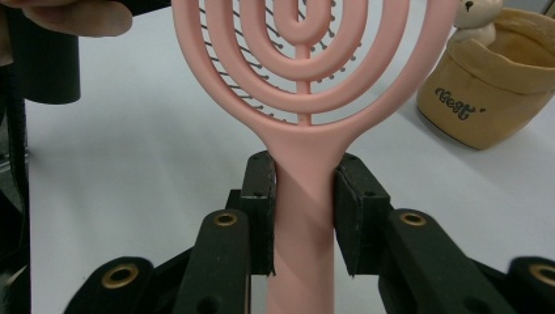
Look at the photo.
> For point (x=284, y=298) and point (x=178, y=196), which is farther from the camera?
Point (x=178, y=196).
> Depth reading at point (x=127, y=37), in inches? A rough figure will do.
15 inches.
> Distance of point (x=97, y=206) from the lens, in inches? A rough figure will do.
9 inches.
> What distance separates point (x=228, y=160) from the camera, in inches? A rough figure will do.
9 inches.
> Compared with point (x=168, y=157), is point (x=280, y=240) closer to the camera?
Yes.
> Say how far point (x=97, y=206) is from point (x=280, y=240). Answer in inches. A rough figure will do.
7 inches.
